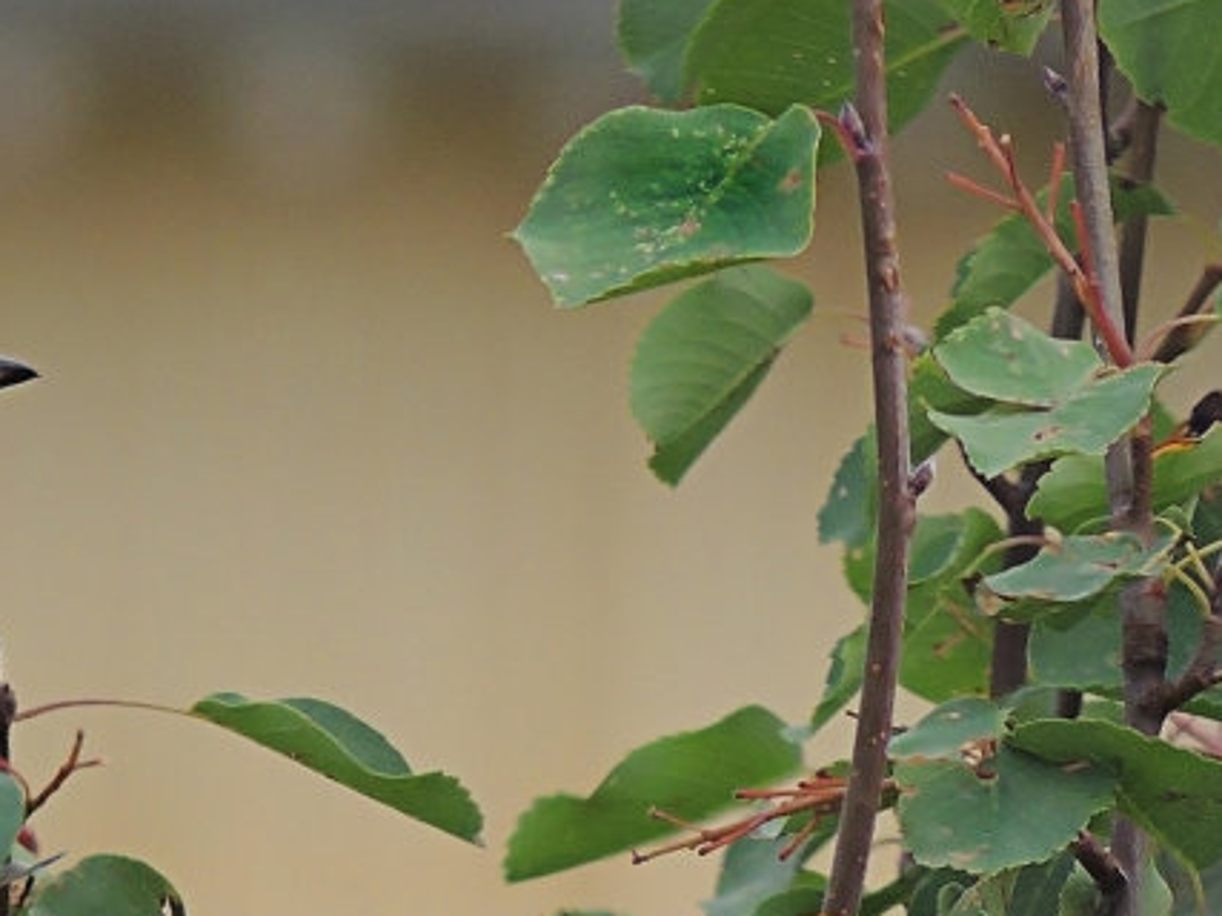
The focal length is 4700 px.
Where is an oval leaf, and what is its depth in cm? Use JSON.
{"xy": [671, 198], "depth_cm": 67.6}
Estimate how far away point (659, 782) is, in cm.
81.0
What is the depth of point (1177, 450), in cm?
75.0
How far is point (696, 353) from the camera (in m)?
0.827
